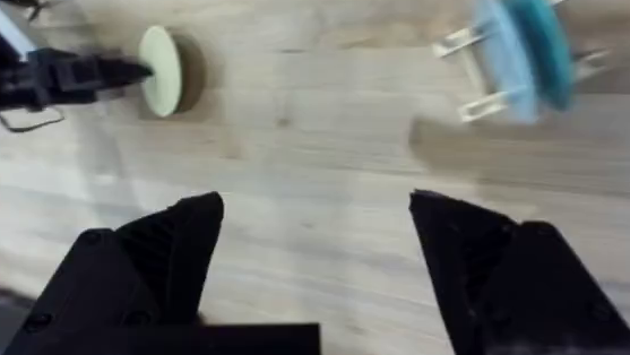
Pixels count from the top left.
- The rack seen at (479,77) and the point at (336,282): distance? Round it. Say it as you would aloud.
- eleven inches
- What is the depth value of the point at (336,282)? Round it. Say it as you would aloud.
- twenty inches
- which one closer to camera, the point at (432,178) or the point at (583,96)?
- the point at (583,96)
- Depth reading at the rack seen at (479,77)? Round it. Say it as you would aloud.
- fifteen inches
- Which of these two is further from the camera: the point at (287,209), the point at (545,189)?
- the point at (287,209)
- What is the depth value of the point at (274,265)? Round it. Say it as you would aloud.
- twenty-two inches
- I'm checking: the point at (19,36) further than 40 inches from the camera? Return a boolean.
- false
